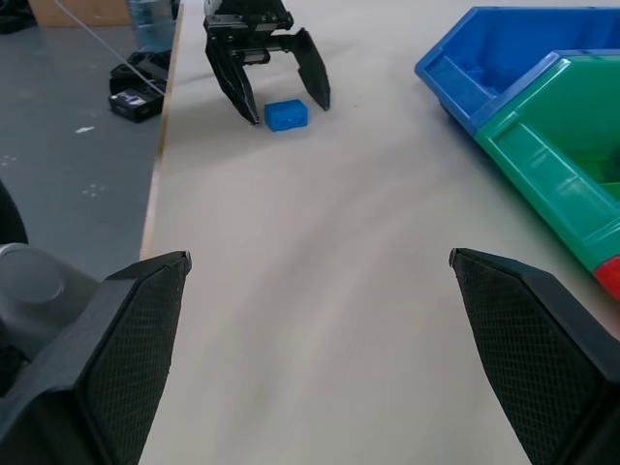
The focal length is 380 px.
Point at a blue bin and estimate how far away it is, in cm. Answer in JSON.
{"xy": [498, 48], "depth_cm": 33.1}
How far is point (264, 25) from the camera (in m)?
0.314
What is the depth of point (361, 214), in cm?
24.2
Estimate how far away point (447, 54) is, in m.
0.327
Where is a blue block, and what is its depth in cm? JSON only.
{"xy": [283, 115], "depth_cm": 29.6}
